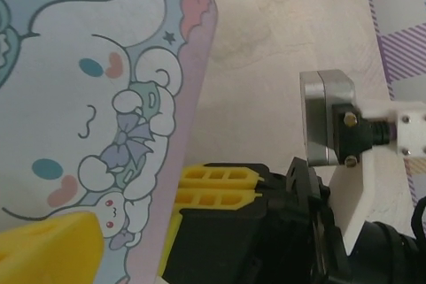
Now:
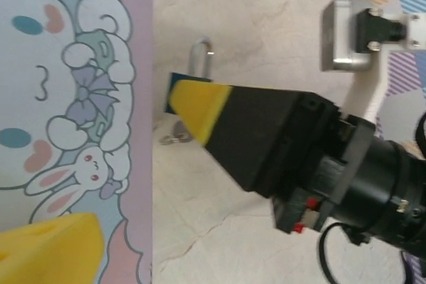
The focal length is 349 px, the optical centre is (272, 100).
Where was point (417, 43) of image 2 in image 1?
moved
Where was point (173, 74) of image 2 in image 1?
moved
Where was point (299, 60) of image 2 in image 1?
[310, 46]
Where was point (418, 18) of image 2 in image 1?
moved
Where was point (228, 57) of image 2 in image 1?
[234, 48]
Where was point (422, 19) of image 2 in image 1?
moved
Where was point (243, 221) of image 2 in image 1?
hidden
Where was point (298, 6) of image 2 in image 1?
out of view
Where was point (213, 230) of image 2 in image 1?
hidden
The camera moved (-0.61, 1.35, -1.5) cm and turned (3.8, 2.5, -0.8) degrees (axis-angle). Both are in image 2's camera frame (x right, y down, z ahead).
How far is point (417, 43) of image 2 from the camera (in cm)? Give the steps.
Match in image 1: it moved, so can't triangulate
Estimated depth ≈ 18.3 cm
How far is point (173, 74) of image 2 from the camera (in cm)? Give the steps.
Match in image 1: it moved, so can't triangulate
Estimated depth ≈ 21.5 cm
